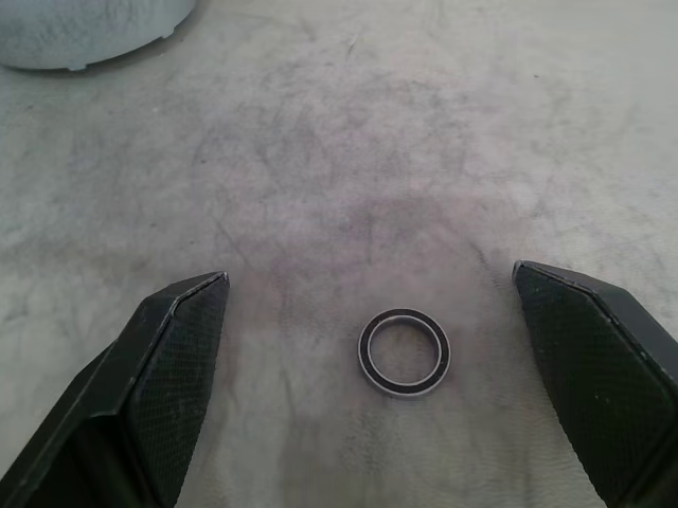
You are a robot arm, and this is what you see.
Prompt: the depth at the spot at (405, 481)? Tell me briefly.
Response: About 0.083 metres.

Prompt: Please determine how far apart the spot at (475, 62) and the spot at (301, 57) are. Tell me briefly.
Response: roughly 0.064 metres

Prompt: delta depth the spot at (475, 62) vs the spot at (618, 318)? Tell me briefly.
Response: About 0.084 metres further away.

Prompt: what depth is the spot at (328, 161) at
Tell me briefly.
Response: Around 0.129 metres.

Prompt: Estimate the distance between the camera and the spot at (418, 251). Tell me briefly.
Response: 0.111 metres.

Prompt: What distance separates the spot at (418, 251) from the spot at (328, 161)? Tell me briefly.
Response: Roughly 0.041 metres in a straight line.

